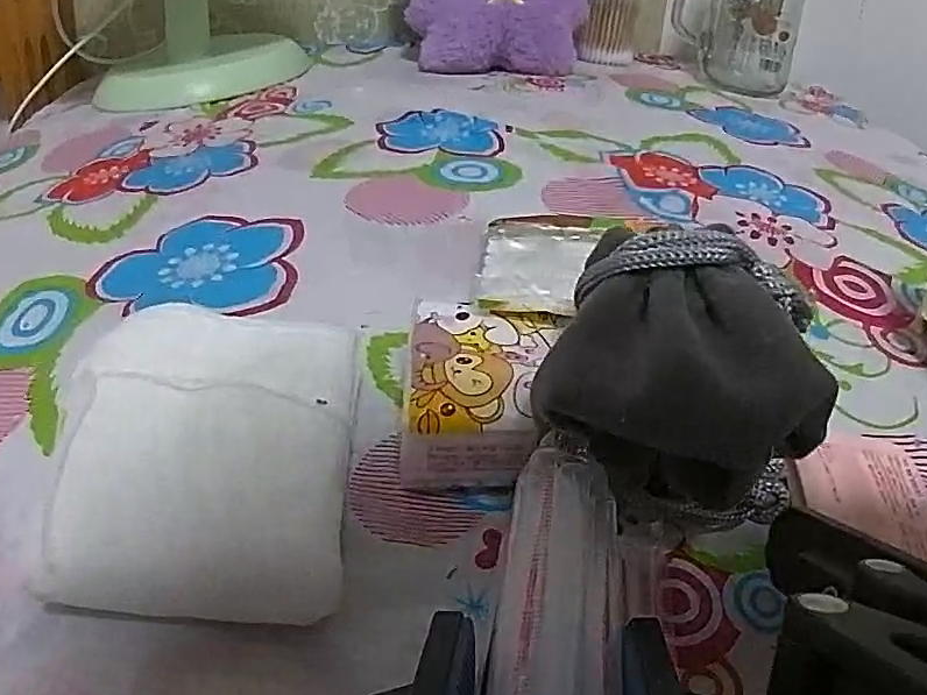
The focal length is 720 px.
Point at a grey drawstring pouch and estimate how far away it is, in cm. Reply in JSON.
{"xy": [676, 381], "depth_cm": 12.6}
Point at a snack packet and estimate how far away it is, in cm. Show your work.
Position in the image: (531, 264)
Edge pixels: (533, 313), (540, 214)
Size in pixels = sqrt((540 - 533)**2 + (313 - 214)**2) = 99 px
Physical size ~ 2.6 cm
Distance from the camera = focal length * physical size / size in pixels = 720 * 2.6 / 99 = 18.9 cm
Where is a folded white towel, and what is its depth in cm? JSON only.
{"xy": [206, 475], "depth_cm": 13.5}
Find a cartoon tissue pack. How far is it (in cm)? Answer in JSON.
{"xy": [467, 394], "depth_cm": 15.9}
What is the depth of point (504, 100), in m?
0.426
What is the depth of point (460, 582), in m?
0.151
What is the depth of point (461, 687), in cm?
9.9
